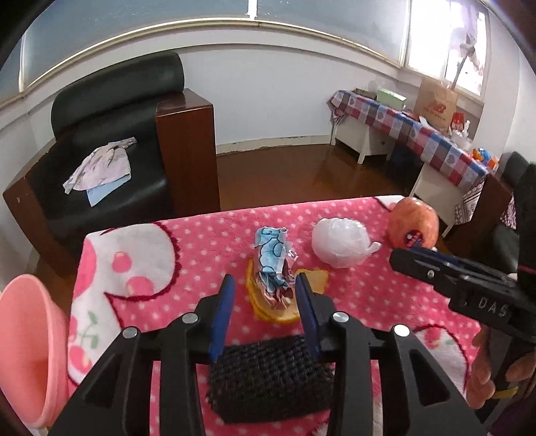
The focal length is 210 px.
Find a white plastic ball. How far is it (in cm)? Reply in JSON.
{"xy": [338, 243], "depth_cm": 19.3}
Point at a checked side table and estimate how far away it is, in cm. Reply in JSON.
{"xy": [418, 131], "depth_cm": 88.2}
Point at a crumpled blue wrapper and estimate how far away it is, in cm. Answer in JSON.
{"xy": [273, 260], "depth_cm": 17.5}
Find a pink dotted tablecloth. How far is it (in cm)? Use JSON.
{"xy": [207, 241], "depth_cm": 23.2}
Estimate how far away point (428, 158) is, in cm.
88.2
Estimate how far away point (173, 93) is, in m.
0.816
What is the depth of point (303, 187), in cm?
121.2
